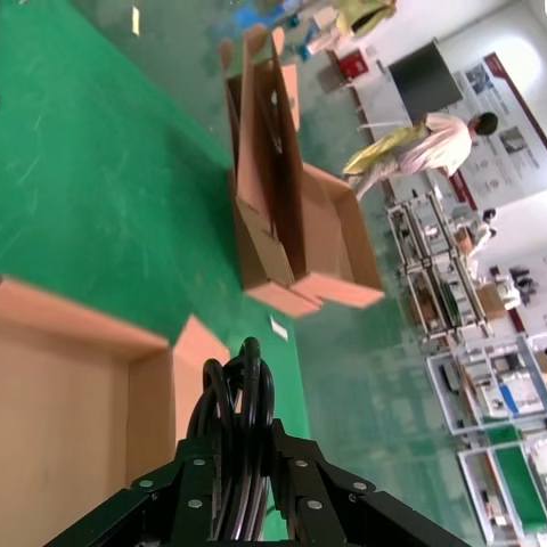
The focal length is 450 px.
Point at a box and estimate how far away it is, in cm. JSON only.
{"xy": [304, 245], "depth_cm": 59.2}
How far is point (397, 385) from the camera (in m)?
3.80
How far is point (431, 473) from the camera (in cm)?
369.2
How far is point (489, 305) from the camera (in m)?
4.75
